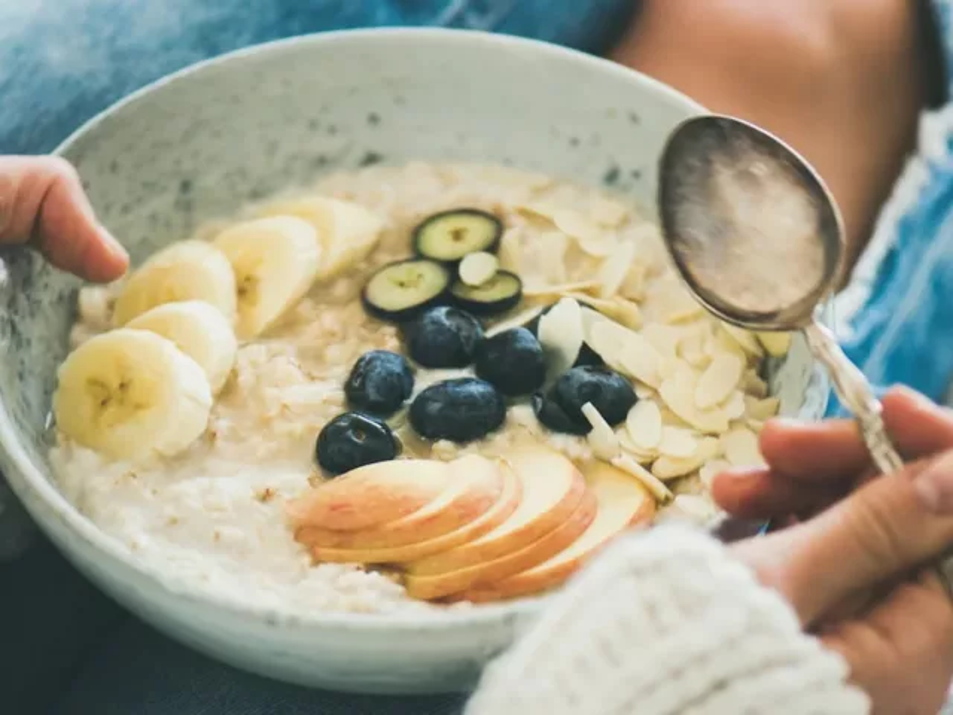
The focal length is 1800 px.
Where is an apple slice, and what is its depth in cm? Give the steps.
Position in the image: (438, 542)
Edges: (319, 560), (521, 498)
Span in the image = √((521 − 319)² + (560 − 498)²) = 211 px
Real span ≈ 3.9 cm
Distance from the camera = focal length × real span ÷ span in the image = 1800 × 3.9 ÷ 211 = 33.3 cm
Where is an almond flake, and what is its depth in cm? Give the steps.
Position in the image: (562, 335)
Edges: (557, 374), (566, 298)
Span in the image = √((566 − 557)² + (374 − 298)²) = 77 px
Real span ≈ 1.6 cm
Distance from the camera = focal length × real span ÷ span in the image = 1800 × 1.6 ÷ 77 = 37.4 cm
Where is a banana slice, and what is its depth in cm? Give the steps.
Position in the image: (131, 395)
Edges: (57, 388), (210, 404)
Span in the image = √((210 − 57)² + (404 − 388)²) = 154 px
Real span ≈ 3.0 cm
Distance from the camera = focal length × real span ÷ span in the image = 1800 × 3.0 ÷ 154 = 35.1 cm
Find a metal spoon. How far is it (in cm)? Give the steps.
Position in the image: (763, 245)
Edges: (685, 122), (900, 468)
Span in the image = √((900 − 685)² + (468 − 122)²) = 407 px
Real span ≈ 7.9 cm
Distance from the camera = focal length × real span ÷ span in the image = 1800 × 7.9 ÷ 407 = 34.9 cm
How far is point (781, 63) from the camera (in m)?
0.430
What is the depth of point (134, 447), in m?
0.348
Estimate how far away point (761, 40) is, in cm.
43.1
